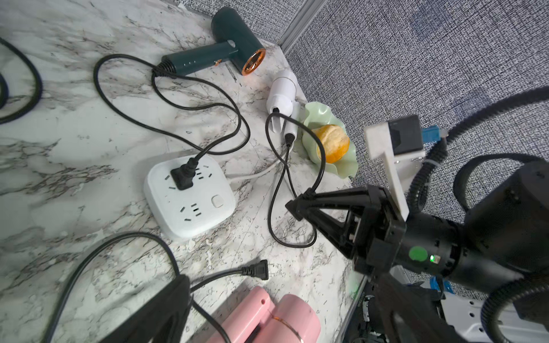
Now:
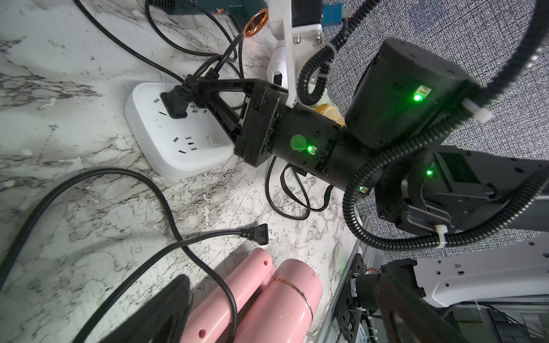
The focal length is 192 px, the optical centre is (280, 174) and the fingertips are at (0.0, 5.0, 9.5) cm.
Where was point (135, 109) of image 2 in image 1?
[149, 189]
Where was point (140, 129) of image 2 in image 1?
[152, 204]
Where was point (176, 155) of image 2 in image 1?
[182, 224]
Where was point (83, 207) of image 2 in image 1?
[105, 271]
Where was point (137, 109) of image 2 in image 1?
[151, 189]
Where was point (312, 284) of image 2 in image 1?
[307, 322]
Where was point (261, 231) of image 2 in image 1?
[261, 268]
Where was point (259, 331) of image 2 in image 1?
out of view
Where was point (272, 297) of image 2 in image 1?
[269, 336]
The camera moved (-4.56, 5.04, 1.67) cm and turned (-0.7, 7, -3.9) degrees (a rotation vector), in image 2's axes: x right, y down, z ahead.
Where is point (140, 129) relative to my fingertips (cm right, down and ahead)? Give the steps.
In image 1: (152, 204)
Lens distortion: small, but non-square pixels can throw off triangulation
Depth by eye ≈ 18.6 cm
Right of the camera ≈ -13.6 cm
Down from the camera ≈ -4.1 cm
Offset = (right, down, depth) - fingertips = (-13.6, -4.1, 18.6) - (0.0, 5.0, 9.5) = (-13.6, -9.1, 9.1) cm
Between the fingers? no
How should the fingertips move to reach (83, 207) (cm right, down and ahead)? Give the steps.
In image 1: (105, 271)
Lens distortion: small, but non-square pixels can throw off triangulation
Depth by eye ≈ 15.1 cm
Right of the camera ≈ -15.6 cm
Down from the camera ≈ 2.4 cm
Offset = (right, down, depth) - fingertips = (-15.6, 2.4, 15.1) - (0.0, 5.0, 9.5) = (-15.6, -2.6, 5.6) cm
Between the fingers? no
